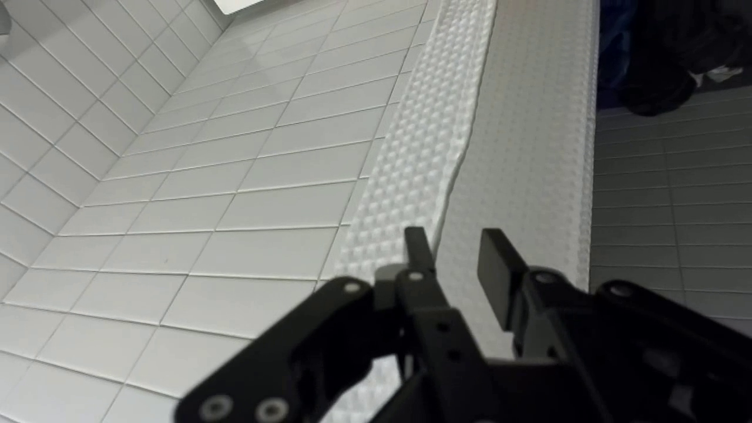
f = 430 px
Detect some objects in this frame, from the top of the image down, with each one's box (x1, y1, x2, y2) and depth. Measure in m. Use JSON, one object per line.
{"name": "blue fabric", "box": [599, 0, 637, 89], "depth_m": 1.219}
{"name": "black bag", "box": [617, 0, 752, 116], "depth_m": 1.401}

